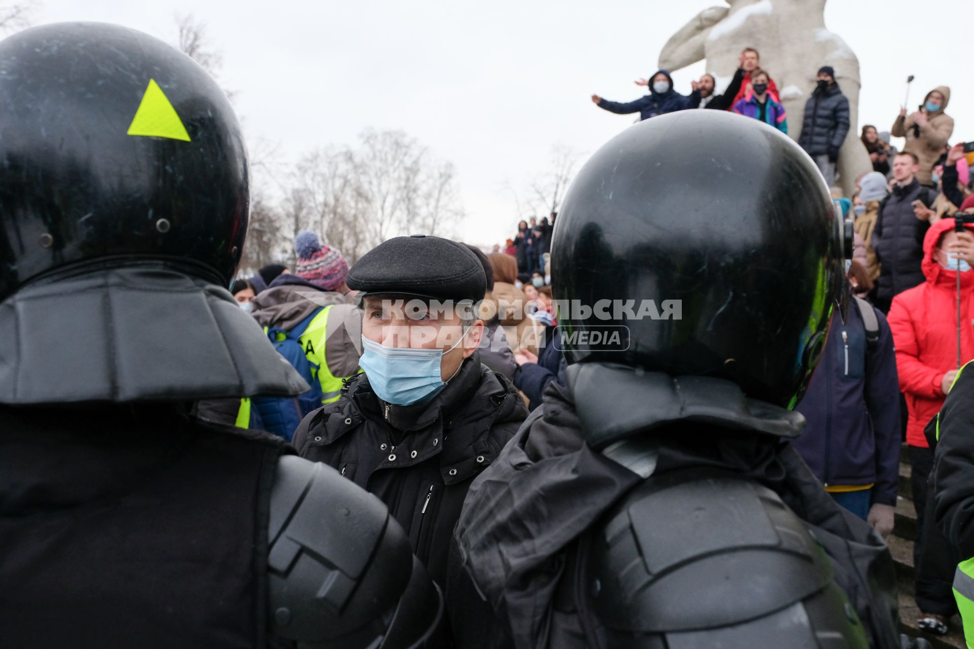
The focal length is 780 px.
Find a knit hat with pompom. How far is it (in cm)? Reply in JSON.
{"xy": [319, 262], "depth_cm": 230.7}
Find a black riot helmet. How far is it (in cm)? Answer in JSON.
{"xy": [700, 254], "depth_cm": 72.1}
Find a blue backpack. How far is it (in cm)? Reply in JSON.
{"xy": [300, 404], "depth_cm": 193.5}
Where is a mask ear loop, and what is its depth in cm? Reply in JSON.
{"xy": [454, 348], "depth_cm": 121.3}
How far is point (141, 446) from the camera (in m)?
0.68
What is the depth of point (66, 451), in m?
0.65
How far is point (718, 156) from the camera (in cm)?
74.1
